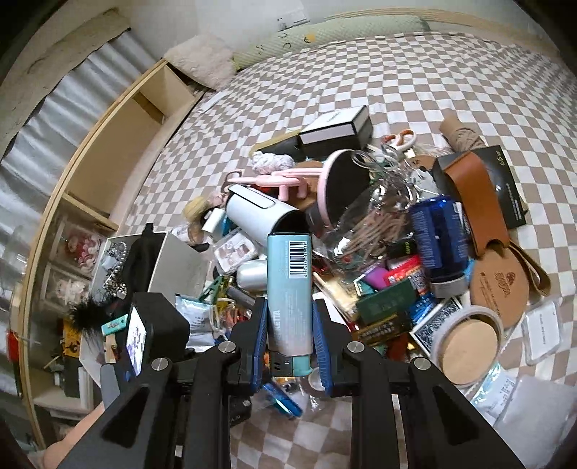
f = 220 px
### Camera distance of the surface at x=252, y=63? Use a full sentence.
The depth of the surface at x=252, y=63 is 757 millimetres.

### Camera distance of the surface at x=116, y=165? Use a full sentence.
The depth of the surface at x=116, y=165 is 701 millimetres.

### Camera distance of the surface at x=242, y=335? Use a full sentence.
The depth of the surface at x=242, y=335 is 87 millimetres.

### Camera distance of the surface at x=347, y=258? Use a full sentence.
The depth of the surface at x=347, y=258 is 225 millimetres.

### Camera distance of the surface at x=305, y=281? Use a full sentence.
The depth of the surface at x=305, y=281 is 109 millimetres.

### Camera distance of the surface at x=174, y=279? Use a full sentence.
The depth of the surface at x=174, y=279 is 312 millimetres.

